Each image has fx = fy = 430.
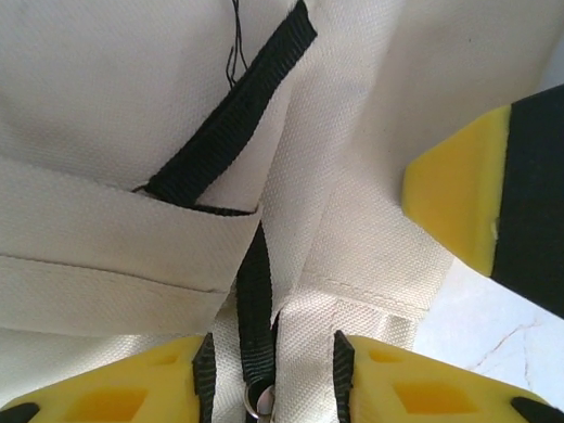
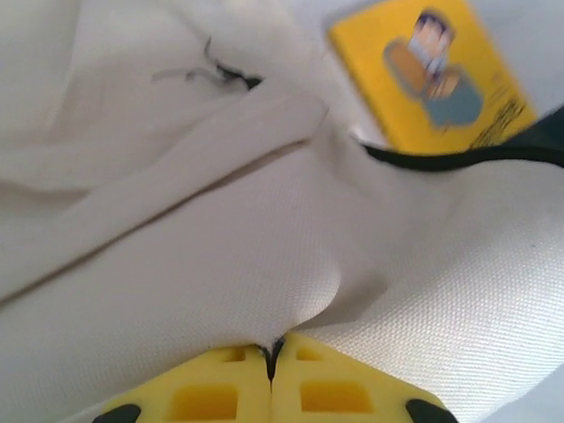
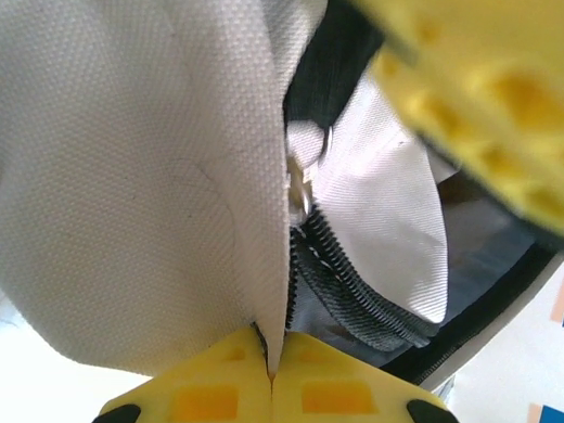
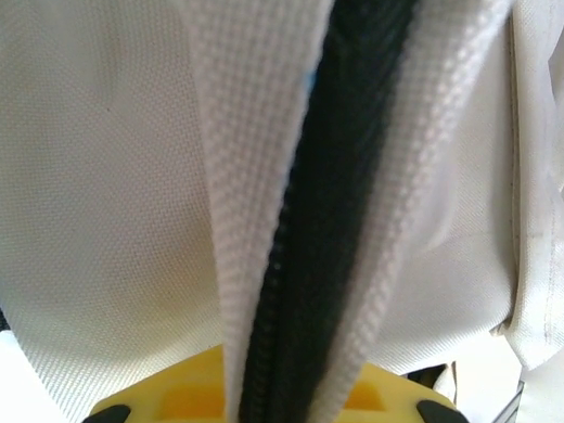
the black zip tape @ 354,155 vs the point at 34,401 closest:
the black zip tape @ 354,155
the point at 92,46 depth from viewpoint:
3.7 inches
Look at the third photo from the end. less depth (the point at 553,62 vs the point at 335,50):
the point at 335,50
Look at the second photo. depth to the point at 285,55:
13.1 inches
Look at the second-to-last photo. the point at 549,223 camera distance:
3.0 inches
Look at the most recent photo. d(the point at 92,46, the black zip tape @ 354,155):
2.9 inches
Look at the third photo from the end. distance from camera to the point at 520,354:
4.3 inches
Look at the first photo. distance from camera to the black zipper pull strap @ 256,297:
4.7 inches
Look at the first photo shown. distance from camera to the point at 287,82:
4.4 inches
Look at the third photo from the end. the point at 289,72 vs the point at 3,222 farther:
the point at 289,72
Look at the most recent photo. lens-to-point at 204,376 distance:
2.9 inches
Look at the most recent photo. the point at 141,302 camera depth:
4.5 inches
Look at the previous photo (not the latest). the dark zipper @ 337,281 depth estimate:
4.9 inches
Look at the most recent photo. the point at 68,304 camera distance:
4.2 inches
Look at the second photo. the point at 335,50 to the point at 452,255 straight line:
11.0 inches
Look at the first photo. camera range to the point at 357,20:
4.5 inches
